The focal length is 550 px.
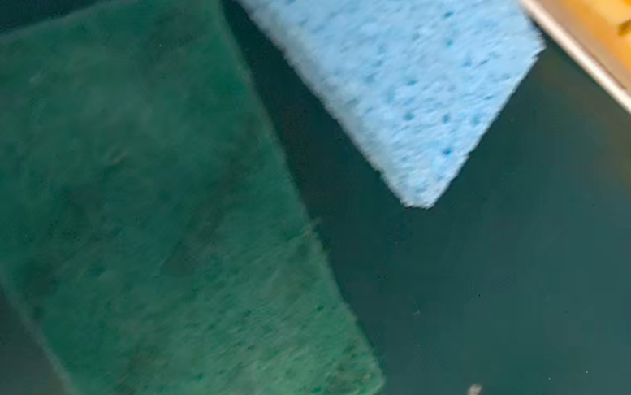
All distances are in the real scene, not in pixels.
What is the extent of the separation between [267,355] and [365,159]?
0.212 ft

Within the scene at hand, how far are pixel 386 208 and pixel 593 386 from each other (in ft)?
0.435

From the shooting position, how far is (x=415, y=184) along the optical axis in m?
0.169

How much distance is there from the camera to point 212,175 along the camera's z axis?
0.159 meters

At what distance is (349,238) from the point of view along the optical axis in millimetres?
176

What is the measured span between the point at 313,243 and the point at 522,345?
10.1cm

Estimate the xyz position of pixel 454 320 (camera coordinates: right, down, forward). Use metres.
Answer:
(0.051, 0.043, 0.195)

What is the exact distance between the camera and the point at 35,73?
0.139 m

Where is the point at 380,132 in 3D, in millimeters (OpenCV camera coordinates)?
(20, -18, 163)

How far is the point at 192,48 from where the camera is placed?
0.155 m

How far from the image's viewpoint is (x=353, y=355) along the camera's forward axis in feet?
0.576

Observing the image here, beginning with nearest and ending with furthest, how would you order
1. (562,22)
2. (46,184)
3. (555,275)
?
(46,184)
(562,22)
(555,275)

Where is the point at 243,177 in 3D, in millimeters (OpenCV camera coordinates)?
(-20, -5, 162)

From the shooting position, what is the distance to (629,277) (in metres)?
0.235

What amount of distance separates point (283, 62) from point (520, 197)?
0.105 meters

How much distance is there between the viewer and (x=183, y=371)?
155 mm

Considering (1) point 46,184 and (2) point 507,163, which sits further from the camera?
(2) point 507,163

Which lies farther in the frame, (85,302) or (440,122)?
(440,122)

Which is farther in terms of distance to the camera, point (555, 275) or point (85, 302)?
point (555, 275)

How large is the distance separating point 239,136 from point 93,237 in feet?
0.149

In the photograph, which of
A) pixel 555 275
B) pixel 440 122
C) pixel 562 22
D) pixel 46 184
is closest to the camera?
pixel 46 184

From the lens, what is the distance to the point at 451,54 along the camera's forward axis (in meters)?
0.173
